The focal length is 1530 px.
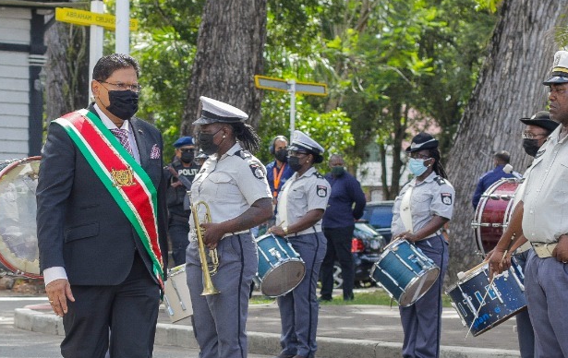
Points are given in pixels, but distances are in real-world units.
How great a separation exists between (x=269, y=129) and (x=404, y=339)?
2643cm

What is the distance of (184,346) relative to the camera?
1479cm

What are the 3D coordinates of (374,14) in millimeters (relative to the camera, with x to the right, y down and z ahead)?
(2678, -4877, 45163)

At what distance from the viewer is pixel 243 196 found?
32.3 feet

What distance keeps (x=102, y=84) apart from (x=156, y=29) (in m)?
30.6

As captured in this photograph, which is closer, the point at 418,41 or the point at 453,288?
the point at 453,288

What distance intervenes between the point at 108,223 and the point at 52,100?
64.2 ft

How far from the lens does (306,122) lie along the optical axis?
131ft

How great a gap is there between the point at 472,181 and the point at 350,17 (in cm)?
2547

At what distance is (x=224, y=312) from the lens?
979 cm

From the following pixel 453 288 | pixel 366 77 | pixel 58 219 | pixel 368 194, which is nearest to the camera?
pixel 58 219

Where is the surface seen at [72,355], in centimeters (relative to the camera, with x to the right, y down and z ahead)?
(-96, 80, 695)

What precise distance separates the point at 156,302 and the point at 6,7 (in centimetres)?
1986

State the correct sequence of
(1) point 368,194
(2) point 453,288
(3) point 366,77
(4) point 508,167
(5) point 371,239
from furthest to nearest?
(1) point 368,194 → (3) point 366,77 → (5) point 371,239 → (4) point 508,167 → (2) point 453,288

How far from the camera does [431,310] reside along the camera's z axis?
40.1 ft

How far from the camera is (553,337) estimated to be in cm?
765

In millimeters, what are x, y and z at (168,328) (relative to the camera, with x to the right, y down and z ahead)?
(-1139, 1471, 15079)

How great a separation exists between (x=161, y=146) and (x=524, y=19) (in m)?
12.3

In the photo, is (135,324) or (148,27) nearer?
(135,324)

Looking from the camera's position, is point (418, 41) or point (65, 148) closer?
point (65, 148)

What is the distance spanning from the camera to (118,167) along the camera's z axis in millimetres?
6935

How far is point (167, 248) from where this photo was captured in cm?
732

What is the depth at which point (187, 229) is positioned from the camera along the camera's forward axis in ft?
59.8
